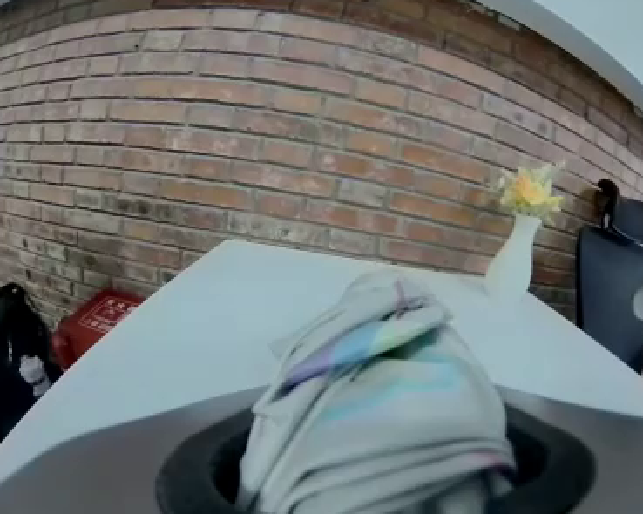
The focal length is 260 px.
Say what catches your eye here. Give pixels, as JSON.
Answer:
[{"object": "umbrella", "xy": [377, 399]}]

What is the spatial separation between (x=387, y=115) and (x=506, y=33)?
1.339 feet

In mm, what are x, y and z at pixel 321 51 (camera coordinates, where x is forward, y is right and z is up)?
(504, -18, 457)

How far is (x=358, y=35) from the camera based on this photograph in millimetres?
486

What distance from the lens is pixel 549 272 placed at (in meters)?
0.637

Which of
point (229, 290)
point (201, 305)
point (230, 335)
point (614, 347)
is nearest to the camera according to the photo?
point (230, 335)

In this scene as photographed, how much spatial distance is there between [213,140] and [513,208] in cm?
68.4

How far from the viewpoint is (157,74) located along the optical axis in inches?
21.07

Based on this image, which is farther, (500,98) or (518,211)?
(500,98)

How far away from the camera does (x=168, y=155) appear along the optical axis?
1.954 ft

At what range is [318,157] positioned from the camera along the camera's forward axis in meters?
0.580

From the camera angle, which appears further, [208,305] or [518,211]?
[518,211]

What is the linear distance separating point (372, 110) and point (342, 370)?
1.961 feet

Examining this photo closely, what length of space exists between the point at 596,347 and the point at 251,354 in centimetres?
61.7

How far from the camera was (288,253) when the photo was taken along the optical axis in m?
0.620

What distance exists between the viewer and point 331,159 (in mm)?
579

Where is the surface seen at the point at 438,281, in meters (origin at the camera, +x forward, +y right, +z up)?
(0.580, 0.274, -0.060)

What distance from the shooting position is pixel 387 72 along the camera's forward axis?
0.509 m
